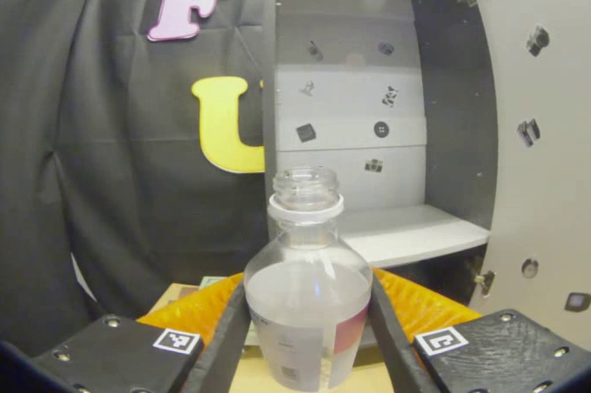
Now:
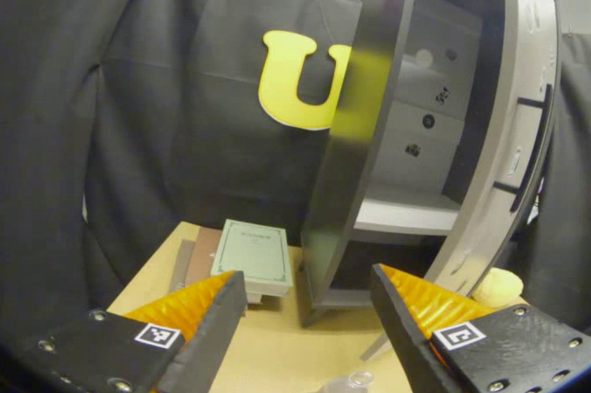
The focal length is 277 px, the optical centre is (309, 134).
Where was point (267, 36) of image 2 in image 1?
[195, 86]
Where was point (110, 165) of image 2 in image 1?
[92, 243]
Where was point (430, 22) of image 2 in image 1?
[349, 20]
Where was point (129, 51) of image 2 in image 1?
[76, 132]
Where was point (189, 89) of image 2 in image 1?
[137, 157]
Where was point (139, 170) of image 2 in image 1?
[118, 244]
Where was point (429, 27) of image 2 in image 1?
[349, 26]
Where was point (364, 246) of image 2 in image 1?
hidden
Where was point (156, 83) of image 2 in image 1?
[106, 158]
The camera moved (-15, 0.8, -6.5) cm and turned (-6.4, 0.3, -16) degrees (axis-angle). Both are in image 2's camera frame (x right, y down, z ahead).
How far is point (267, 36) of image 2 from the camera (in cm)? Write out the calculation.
Same point in image 1: (195, 86)
Lens distortion: too large to triangulate
Depth ≈ 81.2 cm
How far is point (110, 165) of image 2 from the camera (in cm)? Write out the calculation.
Same point in image 1: (92, 243)
Lens distortion: too large to triangulate
Depth ≈ 72.7 cm
